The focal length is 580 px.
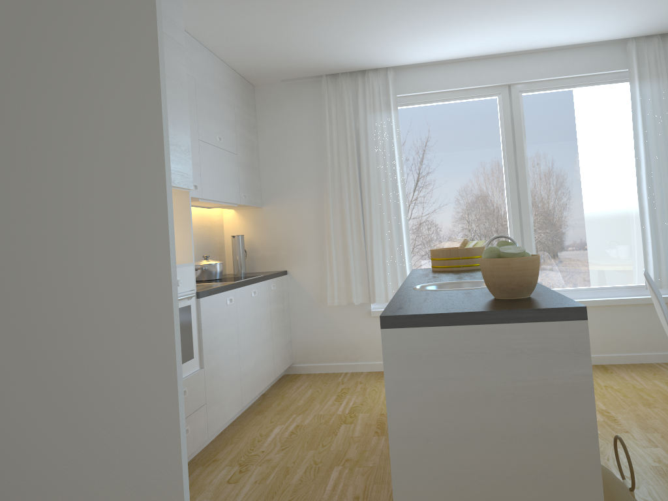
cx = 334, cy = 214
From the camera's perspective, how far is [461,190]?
17.0 feet

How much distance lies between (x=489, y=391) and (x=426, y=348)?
219 mm

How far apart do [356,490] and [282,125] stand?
347 cm

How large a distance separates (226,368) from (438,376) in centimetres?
226

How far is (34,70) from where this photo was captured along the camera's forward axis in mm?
998

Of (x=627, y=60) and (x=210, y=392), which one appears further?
(x=627, y=60)

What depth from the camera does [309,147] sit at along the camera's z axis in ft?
17.6

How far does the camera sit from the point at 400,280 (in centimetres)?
509

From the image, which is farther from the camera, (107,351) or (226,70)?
(226,70)

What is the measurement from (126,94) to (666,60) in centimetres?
505

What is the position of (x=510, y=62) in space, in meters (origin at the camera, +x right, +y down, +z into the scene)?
(1.55, -1.32, 5.06)

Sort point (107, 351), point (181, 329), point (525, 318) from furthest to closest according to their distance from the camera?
point (181, 329), point (525, 318), point (107, 351)

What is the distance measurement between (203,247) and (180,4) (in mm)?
2179

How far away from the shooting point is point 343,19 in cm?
398

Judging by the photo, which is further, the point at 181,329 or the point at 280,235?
the point at 280,235

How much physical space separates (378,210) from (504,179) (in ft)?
3.79

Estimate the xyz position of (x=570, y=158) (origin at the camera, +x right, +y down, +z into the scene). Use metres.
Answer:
(2.06, -0.49, 5.03)

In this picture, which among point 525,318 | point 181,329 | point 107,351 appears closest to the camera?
point 107,351

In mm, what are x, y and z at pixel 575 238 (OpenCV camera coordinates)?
(2095, 211, 5005)

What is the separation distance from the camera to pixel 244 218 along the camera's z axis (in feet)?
17.8

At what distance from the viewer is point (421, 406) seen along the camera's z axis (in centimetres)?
174

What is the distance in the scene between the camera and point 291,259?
5.34 metres

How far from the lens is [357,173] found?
518 cm
